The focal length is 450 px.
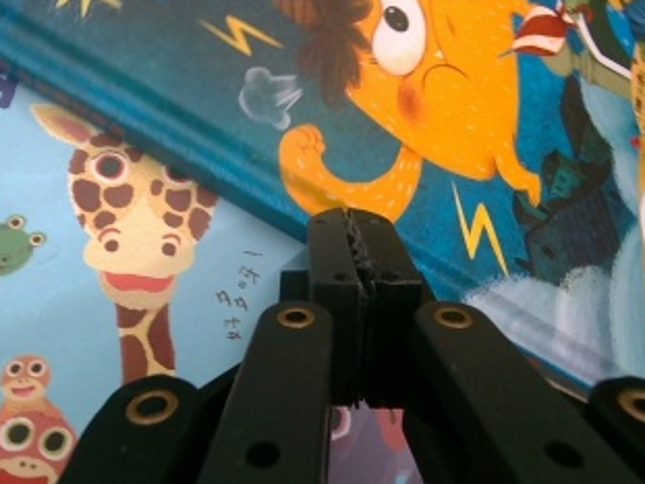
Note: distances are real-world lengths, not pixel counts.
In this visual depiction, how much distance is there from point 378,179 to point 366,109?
2.1 centimetres

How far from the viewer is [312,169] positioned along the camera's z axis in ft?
0.347

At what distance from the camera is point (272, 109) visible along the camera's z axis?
0.105m

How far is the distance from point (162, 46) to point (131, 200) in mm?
34

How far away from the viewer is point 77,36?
89 millimetres

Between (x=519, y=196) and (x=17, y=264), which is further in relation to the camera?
(x=519, y=196)

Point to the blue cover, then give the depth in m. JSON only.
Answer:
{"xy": [484, 117], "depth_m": 0.149}

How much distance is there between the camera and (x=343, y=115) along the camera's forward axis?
0.116m

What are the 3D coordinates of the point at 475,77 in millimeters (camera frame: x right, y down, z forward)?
(52, -55, 154)

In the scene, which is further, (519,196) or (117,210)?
(519,196)

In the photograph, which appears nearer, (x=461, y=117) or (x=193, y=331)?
(x=193, y=331)

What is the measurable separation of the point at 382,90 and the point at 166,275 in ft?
0.255

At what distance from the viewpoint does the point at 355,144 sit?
4.54 inches

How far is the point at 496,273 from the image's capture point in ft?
0.418

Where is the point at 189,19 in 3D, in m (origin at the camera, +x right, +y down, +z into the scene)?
(-0.031, -0.051, 0.102)

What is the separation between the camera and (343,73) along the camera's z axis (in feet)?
0.399

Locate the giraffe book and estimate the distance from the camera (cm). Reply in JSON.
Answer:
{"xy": [48, 252], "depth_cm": 8.9}

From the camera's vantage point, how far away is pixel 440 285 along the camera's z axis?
0.115 m

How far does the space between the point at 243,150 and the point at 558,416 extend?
7.6cm
